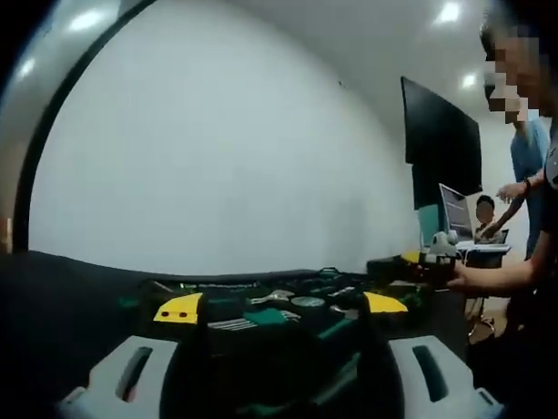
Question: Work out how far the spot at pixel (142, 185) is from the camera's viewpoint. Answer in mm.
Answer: 504 mm

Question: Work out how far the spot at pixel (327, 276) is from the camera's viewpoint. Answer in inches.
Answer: 21.2 in

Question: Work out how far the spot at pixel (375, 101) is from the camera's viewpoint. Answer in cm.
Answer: 169.3 cm

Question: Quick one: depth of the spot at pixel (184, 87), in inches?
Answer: 23.7 in

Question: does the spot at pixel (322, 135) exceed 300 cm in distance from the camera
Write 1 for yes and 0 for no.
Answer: 0

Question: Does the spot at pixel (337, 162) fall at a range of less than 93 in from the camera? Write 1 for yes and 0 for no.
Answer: 1

